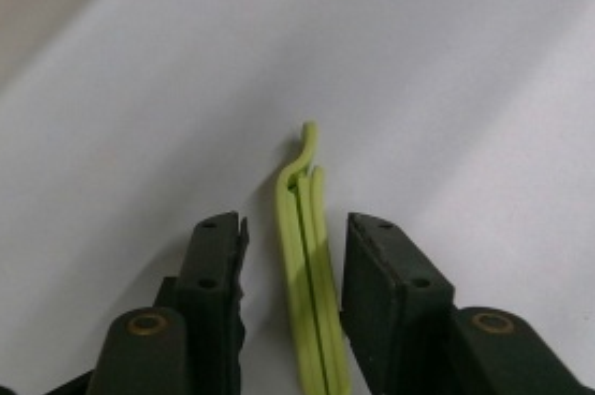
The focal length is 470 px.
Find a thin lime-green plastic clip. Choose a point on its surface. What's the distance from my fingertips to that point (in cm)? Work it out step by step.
Where the fingertips would meet: pixel (303, 261), depth ≈ 11.2 cm
Thin lime-green plastic clip: pixel (316, 333), depth ≈ 10.8 cm
Ahead = object depth - fingertip depth = 10.8 - 11.2 = -0.4 cm
Right of the fingertips ≈ 0.3 cm
Down from the fingertips ≈ 1.7 cm
Straight-line distance = sqrt(ahead^2 + right^2 + down^2) = sqrt((-0.4)^2 + 0.3^2 + 1.7^2) = 1.8 cm
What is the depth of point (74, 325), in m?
0.111
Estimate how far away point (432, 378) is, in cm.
7.6
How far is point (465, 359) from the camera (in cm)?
6.5
